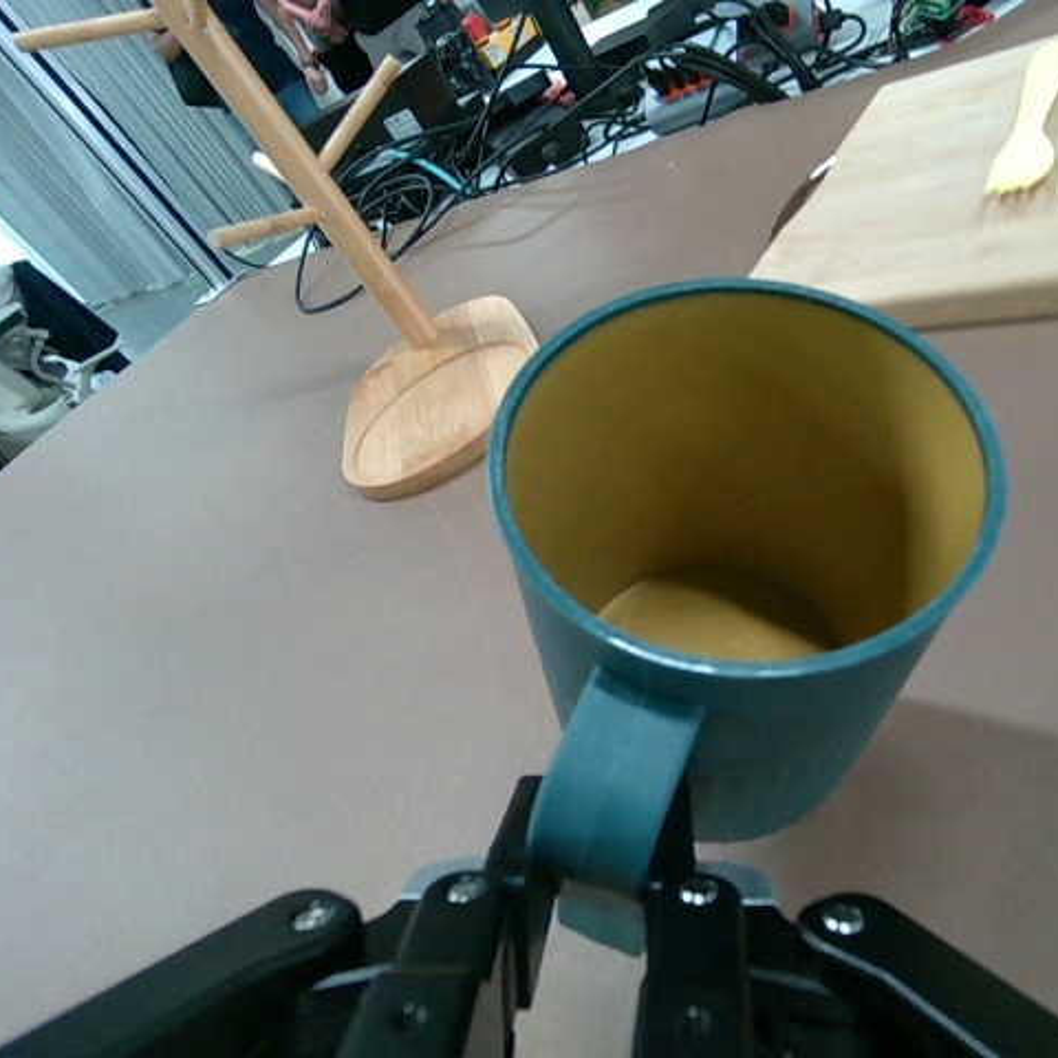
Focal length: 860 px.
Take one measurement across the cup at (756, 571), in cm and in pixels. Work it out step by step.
Real size ≈ 10.6 cm
Opposite edges: (724, 280), (785, 825)
Size in pixels = √((785 - 724)² + (825 - 280)²) = 548 px
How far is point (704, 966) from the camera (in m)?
0.10
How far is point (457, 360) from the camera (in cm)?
54.7
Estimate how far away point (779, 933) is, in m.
0.12
